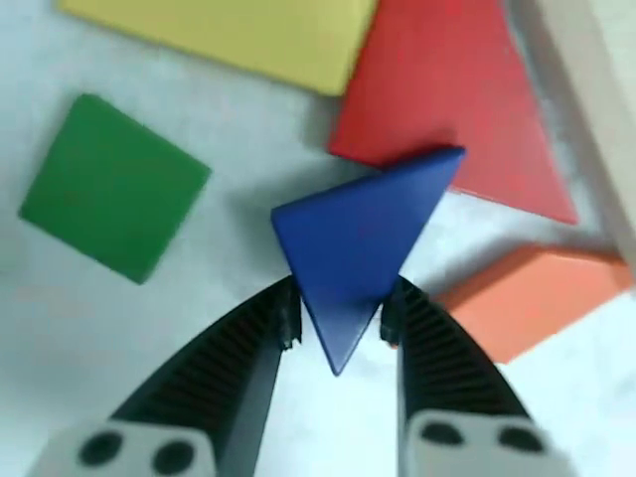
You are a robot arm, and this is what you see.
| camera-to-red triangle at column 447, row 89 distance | 109 millimeters. |
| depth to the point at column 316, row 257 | 114 millimeters. |
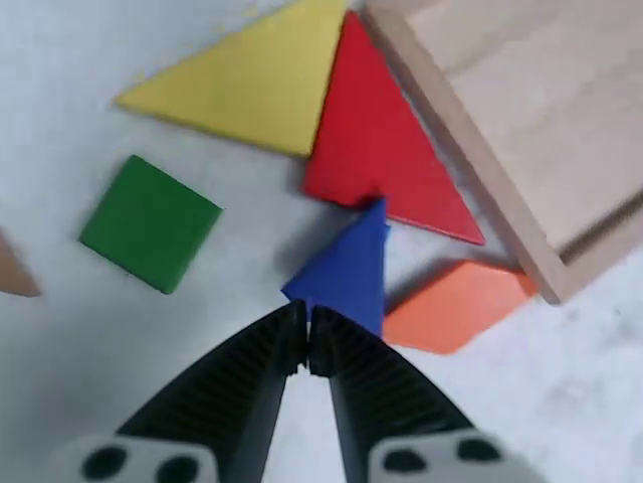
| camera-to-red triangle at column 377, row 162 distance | 163 millimeters. |
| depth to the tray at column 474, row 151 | 168 millimeters. |
